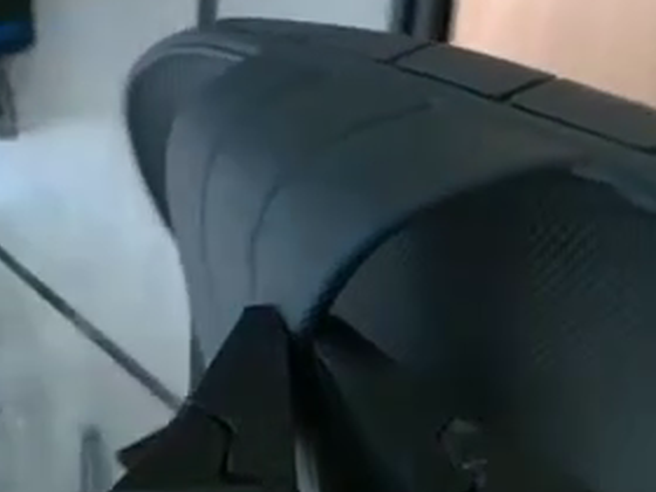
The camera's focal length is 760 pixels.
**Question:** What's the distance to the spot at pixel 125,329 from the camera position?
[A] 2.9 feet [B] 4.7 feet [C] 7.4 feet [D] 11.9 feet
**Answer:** [C] 7.4 feet

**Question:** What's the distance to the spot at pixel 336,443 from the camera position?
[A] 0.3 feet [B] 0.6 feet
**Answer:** [A] 0.3 feet

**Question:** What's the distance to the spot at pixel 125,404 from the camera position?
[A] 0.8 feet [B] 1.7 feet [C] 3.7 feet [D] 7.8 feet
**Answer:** [D] 7.8 feet

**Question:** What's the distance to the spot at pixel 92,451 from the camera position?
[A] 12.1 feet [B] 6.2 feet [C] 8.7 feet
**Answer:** [C] 8.7 feet

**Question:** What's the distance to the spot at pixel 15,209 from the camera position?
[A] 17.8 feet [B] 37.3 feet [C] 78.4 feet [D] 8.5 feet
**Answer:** [D] 8.5 feet

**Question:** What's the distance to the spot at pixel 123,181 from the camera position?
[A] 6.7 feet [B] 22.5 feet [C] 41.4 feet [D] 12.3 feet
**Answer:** [A] 6.7 feet

